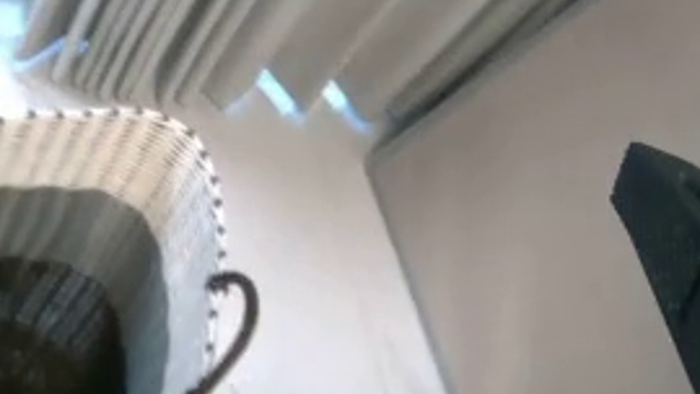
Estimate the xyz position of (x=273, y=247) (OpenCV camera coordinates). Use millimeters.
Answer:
(-144, 92, 1538)

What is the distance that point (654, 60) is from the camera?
4.606 ft

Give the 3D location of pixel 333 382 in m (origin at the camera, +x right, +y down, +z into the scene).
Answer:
(-0.034, 0.323, 1.479)

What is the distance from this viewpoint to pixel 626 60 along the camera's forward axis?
56.44 inches

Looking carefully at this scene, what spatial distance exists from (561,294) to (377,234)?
1.267ft

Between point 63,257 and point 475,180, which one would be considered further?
point 475,180

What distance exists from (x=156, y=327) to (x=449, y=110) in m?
0.84

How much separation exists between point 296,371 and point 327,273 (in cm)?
21.6

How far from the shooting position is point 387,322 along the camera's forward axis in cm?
160.9

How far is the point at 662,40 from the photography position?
1397 mm

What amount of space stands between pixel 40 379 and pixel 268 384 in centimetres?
39.8

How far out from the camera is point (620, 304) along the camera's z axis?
1.41 m

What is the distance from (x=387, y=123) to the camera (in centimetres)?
182.9

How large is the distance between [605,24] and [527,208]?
0.34 metres

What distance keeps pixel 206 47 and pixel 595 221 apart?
2.369 feet

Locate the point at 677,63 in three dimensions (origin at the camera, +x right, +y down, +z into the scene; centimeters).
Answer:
(50.2, -20.8, 137.8)

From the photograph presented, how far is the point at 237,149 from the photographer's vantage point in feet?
5.26

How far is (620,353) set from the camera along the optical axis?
4.601 ft

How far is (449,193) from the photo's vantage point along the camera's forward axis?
1.64m
